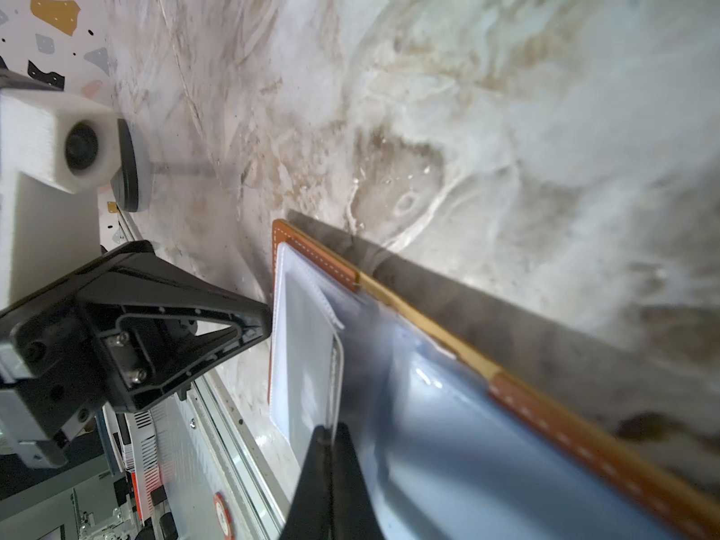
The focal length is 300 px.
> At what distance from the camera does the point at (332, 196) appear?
Around 11.0 cm.
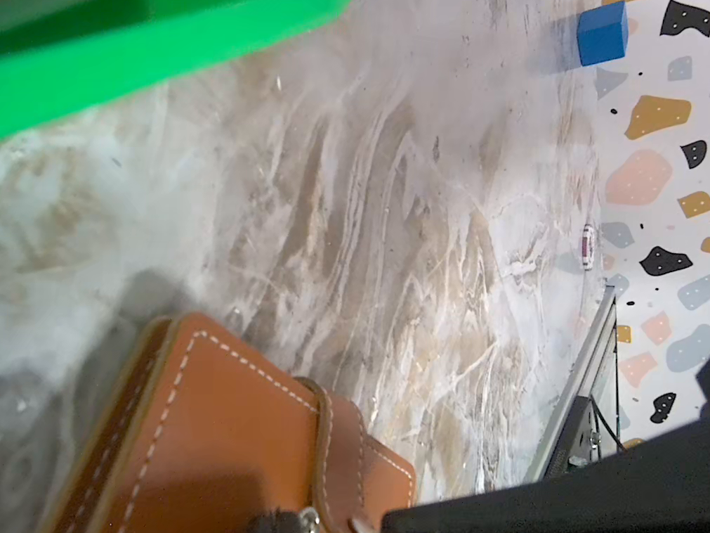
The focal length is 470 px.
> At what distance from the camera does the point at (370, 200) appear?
Around 16.0 cm.
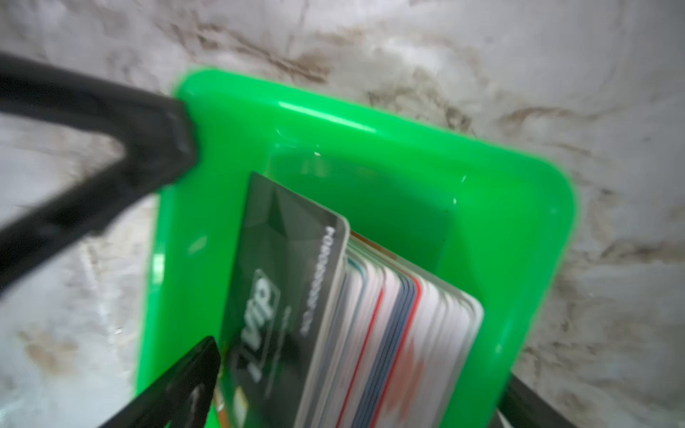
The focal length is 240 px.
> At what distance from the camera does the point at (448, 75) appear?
Around 10.0 cm.
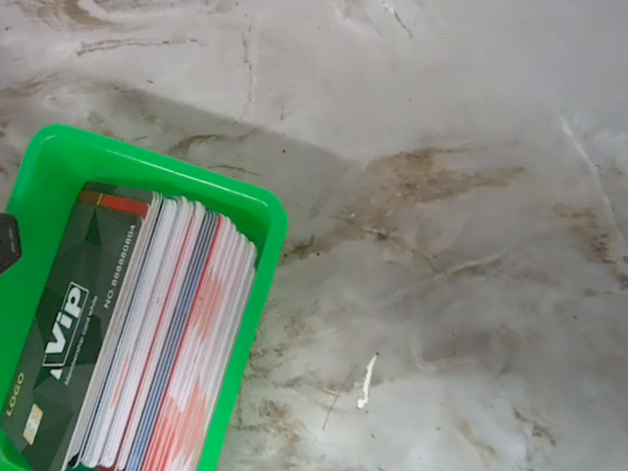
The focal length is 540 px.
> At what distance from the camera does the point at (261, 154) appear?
Around 22.0 cm.
